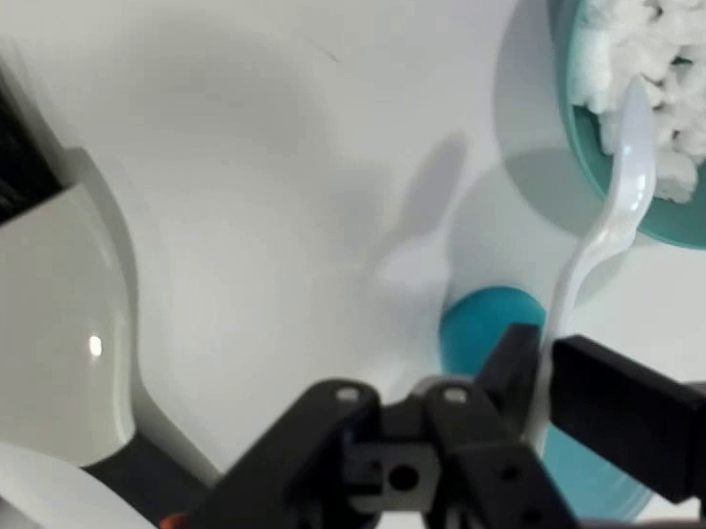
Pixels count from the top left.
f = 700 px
[request] Which is the closer of the two, the spot at (104, 479) or the spot at (42, 248)?
[reply] Should be the spot at (42, 248).
[request] Which is the closer of the two, the spot at (486, 516) or the spot at (347, 227)?
[reply] Should be the spot at (486, 516).
[request] Which is the closer of the two, the spot at (599, 41) or the spot at (67, 358)?
[reply] Should be the spot at (599, 41).
[request] Distance of the white chunks @ (703, 46) from camera < 60 centimeters?
[reply] Yes.
[request] Distance of the spot at (487, 129) from camera < 20 centimeters?
[reply] No.
